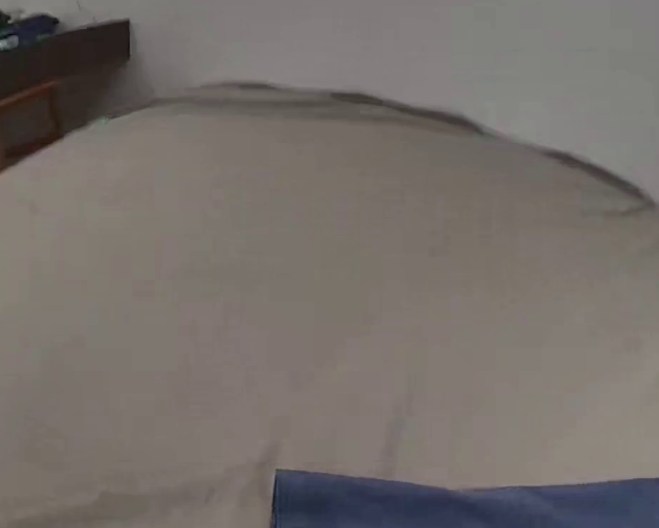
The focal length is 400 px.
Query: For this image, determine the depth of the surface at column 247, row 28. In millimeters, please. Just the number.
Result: 1075
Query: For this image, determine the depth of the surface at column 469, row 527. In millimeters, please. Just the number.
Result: 171
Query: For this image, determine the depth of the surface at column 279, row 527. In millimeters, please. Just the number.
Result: 169
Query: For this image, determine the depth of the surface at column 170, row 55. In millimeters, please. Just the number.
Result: 1185
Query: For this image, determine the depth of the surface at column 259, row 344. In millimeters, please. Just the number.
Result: 280
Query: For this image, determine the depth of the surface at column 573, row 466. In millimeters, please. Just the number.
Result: 207
